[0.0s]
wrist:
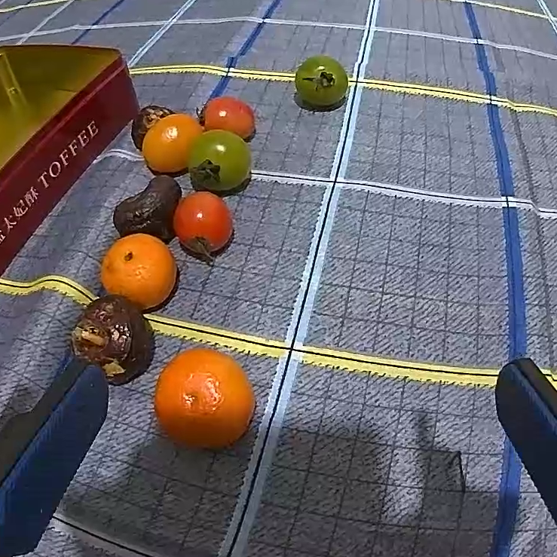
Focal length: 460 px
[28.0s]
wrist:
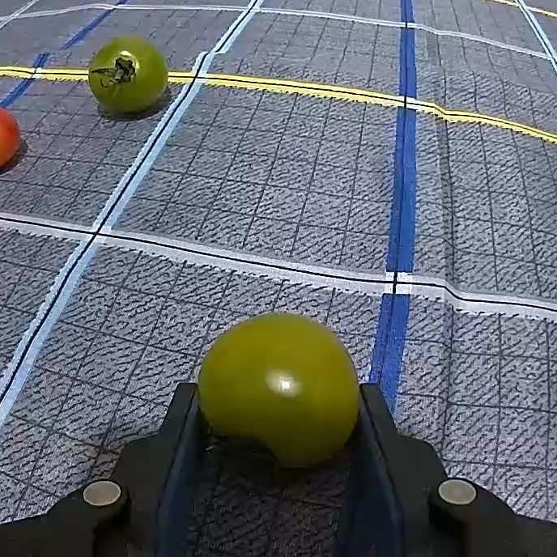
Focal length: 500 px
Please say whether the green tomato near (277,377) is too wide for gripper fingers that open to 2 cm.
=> yep
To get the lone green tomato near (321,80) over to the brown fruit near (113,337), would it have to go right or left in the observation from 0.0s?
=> left
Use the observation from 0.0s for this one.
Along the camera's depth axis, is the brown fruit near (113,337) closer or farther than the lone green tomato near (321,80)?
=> closer
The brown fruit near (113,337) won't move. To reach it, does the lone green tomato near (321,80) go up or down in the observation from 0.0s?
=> down
